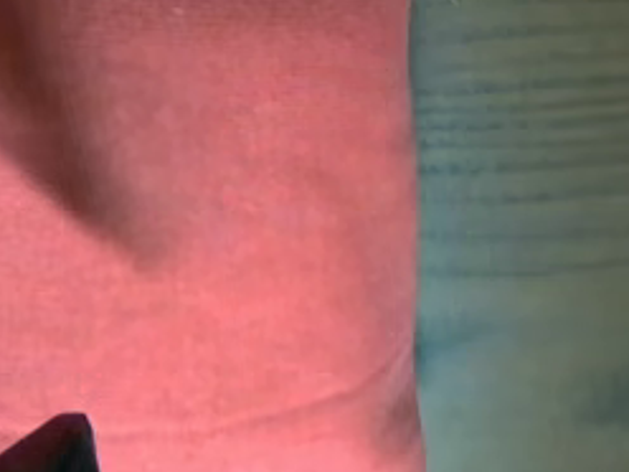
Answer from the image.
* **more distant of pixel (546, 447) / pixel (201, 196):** pixel (546, 447)
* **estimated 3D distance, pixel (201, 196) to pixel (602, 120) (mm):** 85
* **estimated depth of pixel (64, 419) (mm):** 93
